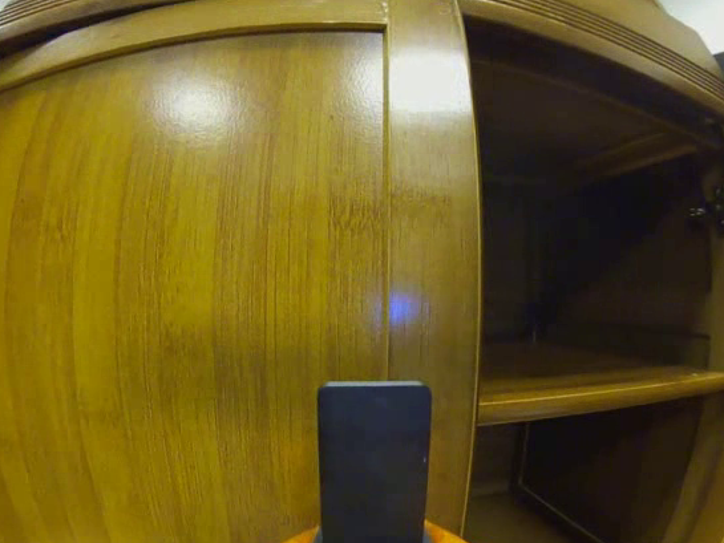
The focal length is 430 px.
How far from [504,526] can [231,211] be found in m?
0.554

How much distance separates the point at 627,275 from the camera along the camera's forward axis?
37.6cm

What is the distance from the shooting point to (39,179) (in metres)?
0.140

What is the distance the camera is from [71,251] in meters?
0.138

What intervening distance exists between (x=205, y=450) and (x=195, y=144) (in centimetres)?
13.1

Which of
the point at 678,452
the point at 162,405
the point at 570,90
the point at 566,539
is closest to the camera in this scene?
the point at 162,405

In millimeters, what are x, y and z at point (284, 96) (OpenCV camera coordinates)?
(-29, -79, 152)

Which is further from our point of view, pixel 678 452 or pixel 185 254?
pixel 678 452

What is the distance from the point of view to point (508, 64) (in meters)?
0.218

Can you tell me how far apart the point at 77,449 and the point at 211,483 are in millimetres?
61

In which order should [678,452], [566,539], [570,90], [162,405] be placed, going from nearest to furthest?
[162,405], [570,90], [678,452], [566,539]

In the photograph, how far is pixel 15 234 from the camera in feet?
0.448

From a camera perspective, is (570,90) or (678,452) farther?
(678,452)

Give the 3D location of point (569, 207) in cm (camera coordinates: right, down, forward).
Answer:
(25.7, -10.0, 48.5)

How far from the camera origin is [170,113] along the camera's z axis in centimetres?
14.7

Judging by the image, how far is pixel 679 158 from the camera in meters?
0.296

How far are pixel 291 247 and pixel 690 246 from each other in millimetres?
341

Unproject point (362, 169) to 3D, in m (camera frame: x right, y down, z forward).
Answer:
(0.000, -0.043, 0.152)

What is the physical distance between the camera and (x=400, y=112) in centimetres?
15.1

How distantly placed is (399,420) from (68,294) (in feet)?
0.436

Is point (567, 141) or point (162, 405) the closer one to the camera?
point (162, 405)

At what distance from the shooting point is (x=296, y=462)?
0.453ft

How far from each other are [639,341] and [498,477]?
0.356m
